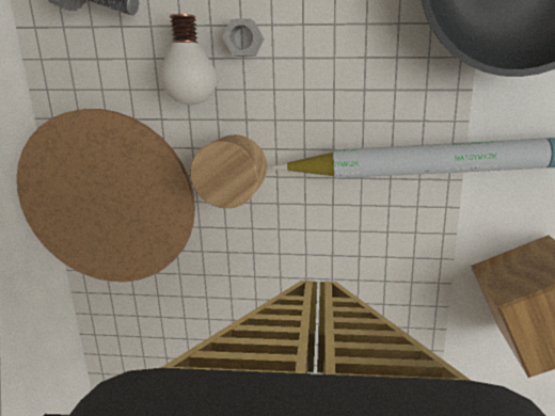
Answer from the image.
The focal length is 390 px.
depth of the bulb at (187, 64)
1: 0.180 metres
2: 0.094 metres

1

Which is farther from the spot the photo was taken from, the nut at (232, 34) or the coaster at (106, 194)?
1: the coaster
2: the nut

1

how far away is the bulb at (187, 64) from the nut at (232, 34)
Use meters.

0.028 metres

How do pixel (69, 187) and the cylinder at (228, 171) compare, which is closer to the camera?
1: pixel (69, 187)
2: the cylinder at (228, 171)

2

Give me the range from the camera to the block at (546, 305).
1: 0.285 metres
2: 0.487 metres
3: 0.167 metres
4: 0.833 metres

3

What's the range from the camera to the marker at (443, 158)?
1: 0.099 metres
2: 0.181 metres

2

